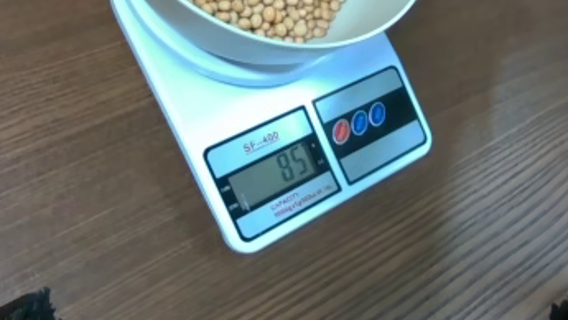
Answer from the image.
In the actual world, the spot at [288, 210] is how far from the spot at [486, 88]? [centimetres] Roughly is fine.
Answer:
Around 19 cm.
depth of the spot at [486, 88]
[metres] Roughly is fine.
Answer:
The spot at [486, 88] sits about 0.39 m away.
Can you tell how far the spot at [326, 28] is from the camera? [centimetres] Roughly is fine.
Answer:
Around 30 cm.
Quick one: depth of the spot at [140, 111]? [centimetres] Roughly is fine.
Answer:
About 30 cm.
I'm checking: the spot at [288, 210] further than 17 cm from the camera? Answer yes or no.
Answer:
yes
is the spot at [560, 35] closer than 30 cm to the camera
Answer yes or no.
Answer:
no
